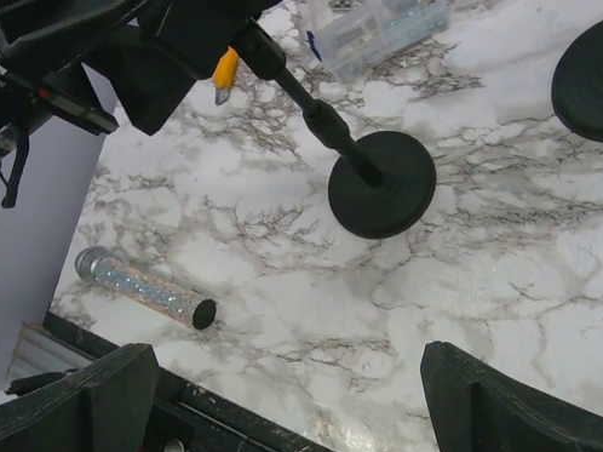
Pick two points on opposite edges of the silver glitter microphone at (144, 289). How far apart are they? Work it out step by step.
True size ≈ 3.7 cm
Opposite edges: (139, 302), (151, 274)
Size in the image = sqrt((151 - 139)^2 + (302 - 274)^2) = 30 px
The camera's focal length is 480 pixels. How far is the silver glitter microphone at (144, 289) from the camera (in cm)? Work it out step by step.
Depth = focal length * true size / size in the image = 480 * 3.7 / 30 = 59.2 cm
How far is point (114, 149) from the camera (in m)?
0.713
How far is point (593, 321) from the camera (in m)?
0.370
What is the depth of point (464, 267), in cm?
42.8
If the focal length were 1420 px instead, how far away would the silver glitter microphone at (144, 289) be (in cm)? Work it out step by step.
Depth = focal length * true size / size in the image = 1420 * 3.7 / 30 = 175.1 cm
